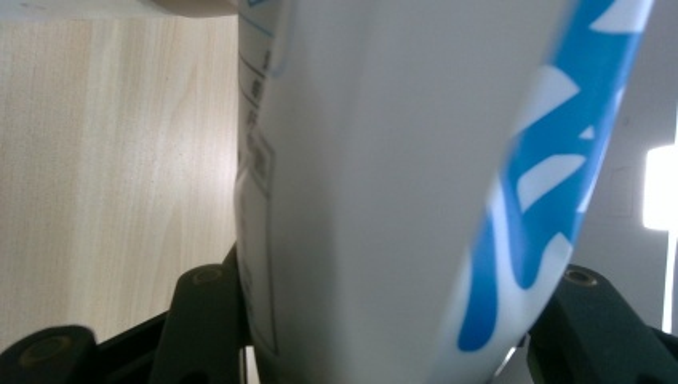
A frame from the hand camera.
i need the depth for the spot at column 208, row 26 about 218 mm
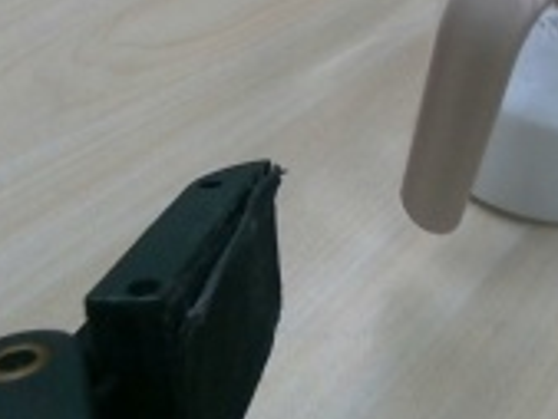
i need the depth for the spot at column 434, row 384 about 177 mm
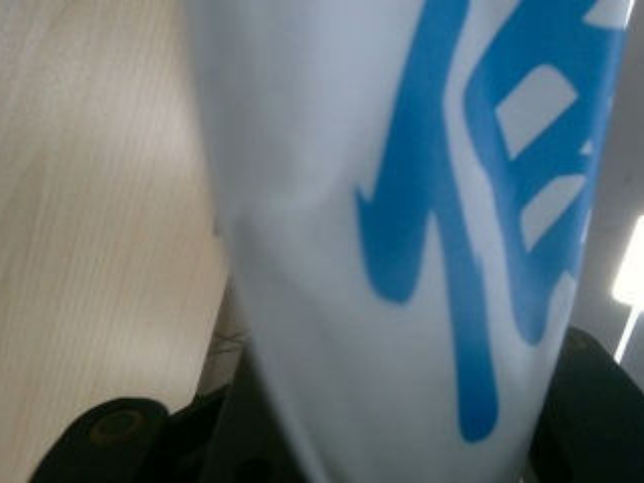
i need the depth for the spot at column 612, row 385 about 61 mm
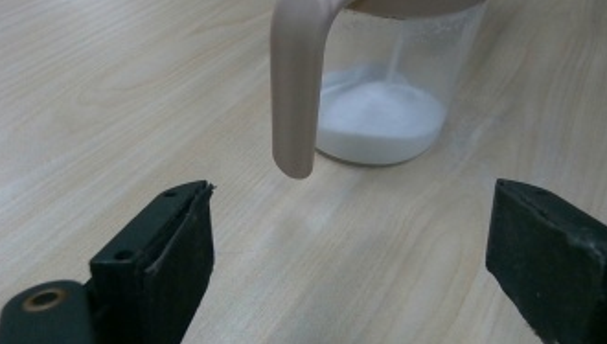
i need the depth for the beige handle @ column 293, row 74 about 123 mm
